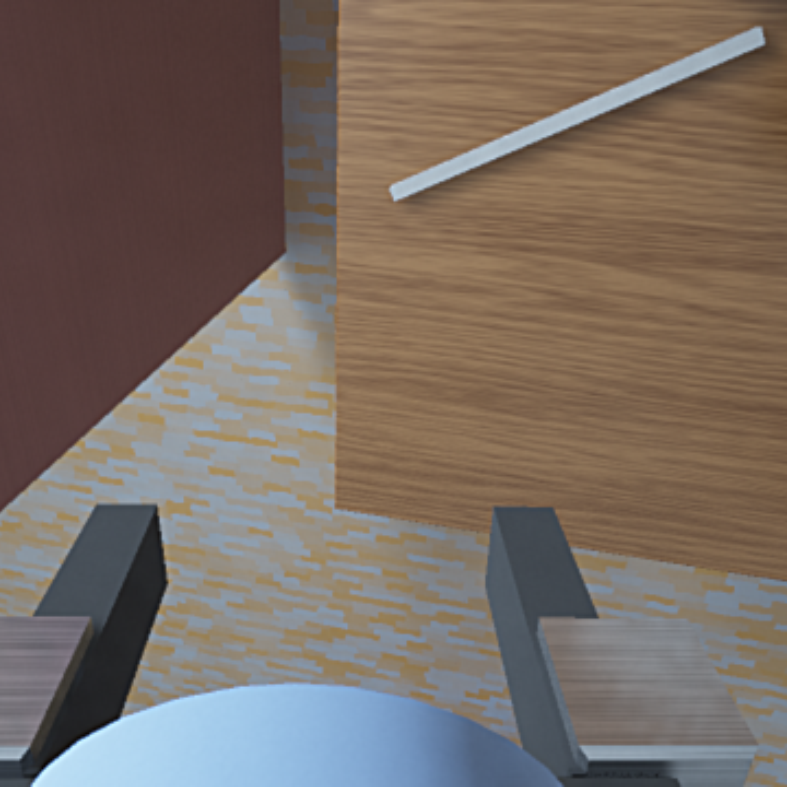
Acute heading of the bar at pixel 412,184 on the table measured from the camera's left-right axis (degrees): 24°
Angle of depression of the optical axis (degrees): 60°
